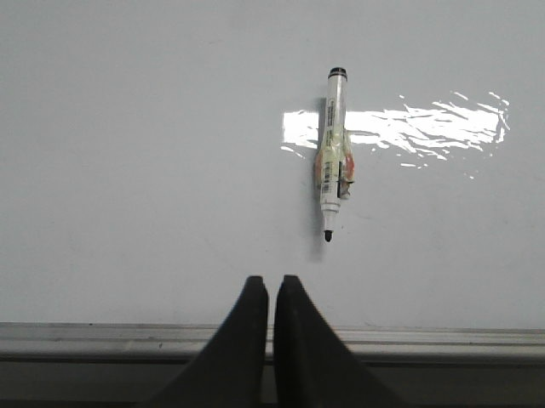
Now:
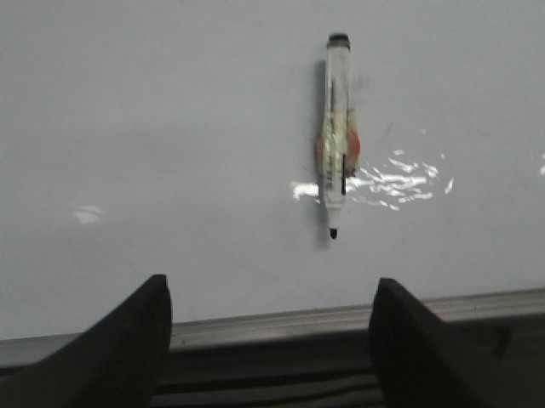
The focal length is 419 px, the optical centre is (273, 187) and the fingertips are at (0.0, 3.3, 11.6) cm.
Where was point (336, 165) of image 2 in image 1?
[333, 170]
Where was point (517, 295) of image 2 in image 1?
[513, 333]
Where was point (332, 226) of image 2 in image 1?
[327, 228]
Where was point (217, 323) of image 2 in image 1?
[200, 329]
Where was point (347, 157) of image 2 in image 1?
[343, 167]
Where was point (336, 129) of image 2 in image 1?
[334, 138]
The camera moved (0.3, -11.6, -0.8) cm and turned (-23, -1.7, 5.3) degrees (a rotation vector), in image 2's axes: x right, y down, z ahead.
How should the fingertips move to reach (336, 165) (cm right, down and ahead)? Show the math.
Same point in image 1: (333, 170)
Lens distortion: small
With the camera's turn undone = (333, 170) rotated by (23, 1.7, -5.3) degrees = (343, -19)
Disparity in y = -19 − 165 = -184 px
Pixels from centre = -19 − 187 = -206 px
Depth = (focal length × move down − pixels from centre × move ahead) ÷ disparity = (419 × (-11.6) − (-206) × (-0.8)) ÷ (-184) = (-4860.4 − 164.8) ÷ (-184) = -5025.2 ÷ (-184) = 27.3 cm
Right of the camera = (x − centre x) × depth ÷ focal length = (336 − 273) × 27.3 ÷ 419 = 4.1 cm
Down from the camera = (y − centre y) × depth ÷ focal length = (165 − 187) × 27.3 ÷ 419 = -1.4 cm
Offset = (right, down, depth) − fingertips = (4.1, -1.4, 27.3) − (0.0, 3.3, 11.6) = (4.1, -4.7, 15.7) cm
Between the fingers? no
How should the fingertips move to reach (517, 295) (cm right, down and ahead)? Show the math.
Same point in image 1: (513, 333)
Lens distortion: small
With the camera's turn undone = (513, 333) rotated by (23, 1.7, -5.3) degrees = (523, 138)
Disparity in y = 138 − 295 = -157 px
Pixels from centre = 138 − 187 = -49 px
Depth = (focal length × move down − pixels from centre × move ahead) ÷ disparity = (419 × (-11.6) − (-49) × (-0.8)) ÷ (-157) = (-4860.4 − 39.2) ÷ (-157) = -4899.6 ÷ (-157) = 31.2 cm
Right of the camera ≈ 18.0 cm
Down from the camera ≈ 8.0 cm
Offset = (right, down, depth) − fingertips = (18.0, 8.0, 31.2) − (0.0, 3.3, 11.6) = (18.0, 4.7, 19.6) cm
Between the fingers? no
